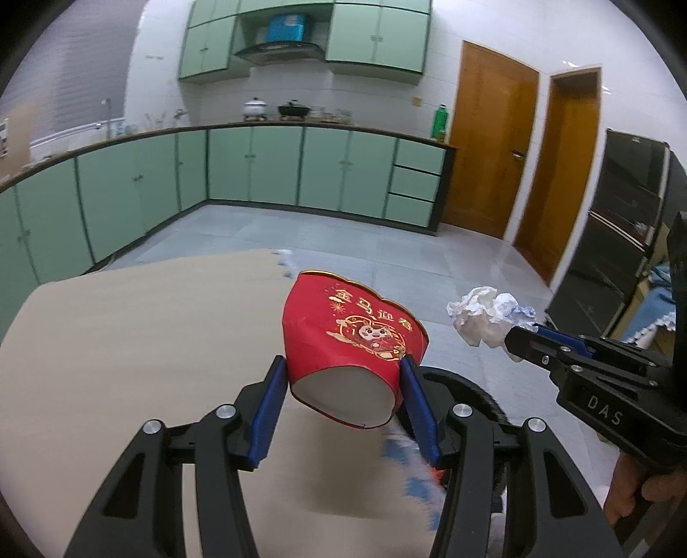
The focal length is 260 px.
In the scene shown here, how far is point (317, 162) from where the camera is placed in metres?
1.867

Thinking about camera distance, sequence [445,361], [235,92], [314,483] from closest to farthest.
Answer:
1. [314,483]
2. [445,361]
3. [235,92]

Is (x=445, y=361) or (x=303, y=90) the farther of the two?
(x=303, y=90)

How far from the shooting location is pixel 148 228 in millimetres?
1470

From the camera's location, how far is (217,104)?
2.025 meters

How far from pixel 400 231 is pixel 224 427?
82.59 inches

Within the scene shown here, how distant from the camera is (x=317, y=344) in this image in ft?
0.348

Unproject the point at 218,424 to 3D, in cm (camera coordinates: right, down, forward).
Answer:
(-3.7, 3.9, 6.4)

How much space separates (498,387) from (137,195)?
2.255m

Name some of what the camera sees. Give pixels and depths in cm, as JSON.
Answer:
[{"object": "beige worktop", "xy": [129, 344], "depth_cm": 21.6}, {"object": "red paper cup", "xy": [354, 344], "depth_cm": 11.2}, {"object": "round black trash bin", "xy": [481, 395], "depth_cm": 46.8}, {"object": "crumpled white tissue wad", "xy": [485, 316], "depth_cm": 16.5}]

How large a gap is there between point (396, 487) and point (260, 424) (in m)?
0.145

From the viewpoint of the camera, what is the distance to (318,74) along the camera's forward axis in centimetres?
181.4

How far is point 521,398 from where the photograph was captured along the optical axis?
0.789 meters

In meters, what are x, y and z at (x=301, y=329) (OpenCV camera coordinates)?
(-0.018, 0.016, 0.114)

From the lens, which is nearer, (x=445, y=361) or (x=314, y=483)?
(x=314, y=483)

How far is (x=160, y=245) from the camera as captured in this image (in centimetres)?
143.6

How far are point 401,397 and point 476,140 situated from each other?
264.4 centimetres

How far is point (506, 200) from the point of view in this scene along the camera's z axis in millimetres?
2186
